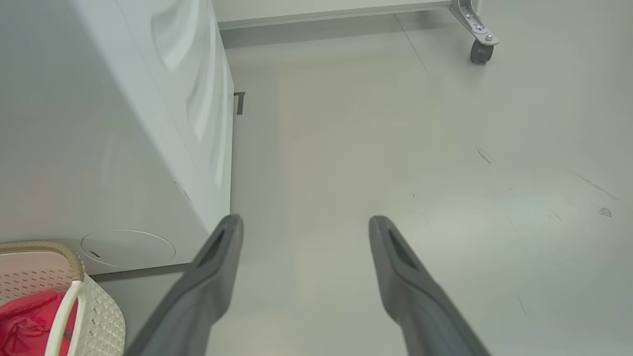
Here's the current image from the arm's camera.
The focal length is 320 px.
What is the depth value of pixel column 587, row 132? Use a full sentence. The distance between the camera and pixel column 587, row 132 comes out to 62.5 centimeters.
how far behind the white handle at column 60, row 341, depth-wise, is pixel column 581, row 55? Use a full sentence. Measured from the camera, pixel column 581, row 55 sits behind the white handle at column 60, row 341 by 53.9 centimeters.
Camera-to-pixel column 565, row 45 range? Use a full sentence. The estimated depth of pixel column 565, row 45 from the camera is 82.6 centimeters.
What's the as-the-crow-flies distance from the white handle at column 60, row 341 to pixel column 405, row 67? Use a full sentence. The direct distance between the white handle at column 60, row 341 and pixel column 405, row 67 works out to 79.5 centimeters.
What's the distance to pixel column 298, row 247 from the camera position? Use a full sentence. Pixel column 298, row 247 sits 48.3 centimeters from the camera.
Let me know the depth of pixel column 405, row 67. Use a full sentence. The distance between the lens and pixel column 405, row 67 is 78.8 centimeters.
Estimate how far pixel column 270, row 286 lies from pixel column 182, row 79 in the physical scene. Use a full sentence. In the real scene, pixel column 182, row 79 and pixel column 270, row 286 are separated by 28.8 centimeters, point to point.
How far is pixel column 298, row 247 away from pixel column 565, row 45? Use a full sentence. The actual distance between pixel column 298, row 247 and pixel column 565, row 45 is close to 83.6 centimeters.
